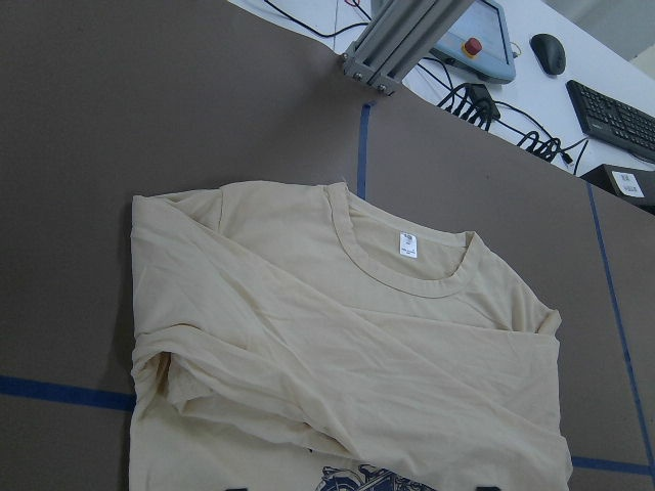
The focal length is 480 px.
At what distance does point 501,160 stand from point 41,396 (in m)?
0.57

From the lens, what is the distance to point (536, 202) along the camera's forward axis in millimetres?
630

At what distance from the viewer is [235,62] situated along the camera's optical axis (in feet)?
1.52

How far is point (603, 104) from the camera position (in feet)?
3.56

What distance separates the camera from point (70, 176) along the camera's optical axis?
34.2 cm

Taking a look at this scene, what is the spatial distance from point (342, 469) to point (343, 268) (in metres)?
0.16

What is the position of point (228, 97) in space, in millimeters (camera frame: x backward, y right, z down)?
(-442, -92, -140)

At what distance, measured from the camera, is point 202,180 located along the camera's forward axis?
1.296 ft

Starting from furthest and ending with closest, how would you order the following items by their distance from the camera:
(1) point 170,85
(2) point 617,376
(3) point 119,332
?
(2) point 617,376 → (1) point 170,85 → (3) point 119,332

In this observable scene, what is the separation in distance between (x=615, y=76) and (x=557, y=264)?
3.070ft

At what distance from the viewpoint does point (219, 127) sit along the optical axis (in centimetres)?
42.4

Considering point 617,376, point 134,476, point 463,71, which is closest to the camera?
point 134,476

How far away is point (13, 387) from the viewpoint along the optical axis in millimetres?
277

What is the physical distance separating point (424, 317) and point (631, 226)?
487 millimetres

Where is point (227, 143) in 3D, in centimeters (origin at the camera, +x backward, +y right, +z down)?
(-42.2, -8.9, -9.3)

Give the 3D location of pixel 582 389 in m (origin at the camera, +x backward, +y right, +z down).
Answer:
(-0.529, 0.284, 0.157)

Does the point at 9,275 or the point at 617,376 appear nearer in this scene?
the point at 9,275

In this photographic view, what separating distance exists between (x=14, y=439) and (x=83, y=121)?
227 mm

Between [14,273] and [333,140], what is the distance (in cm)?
30.4

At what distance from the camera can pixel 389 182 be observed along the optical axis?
50.5 cm

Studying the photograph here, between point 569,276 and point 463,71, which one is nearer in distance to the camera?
point 569,276

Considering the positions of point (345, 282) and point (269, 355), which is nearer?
point (269, 355)

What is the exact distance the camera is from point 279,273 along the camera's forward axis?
0.40 m
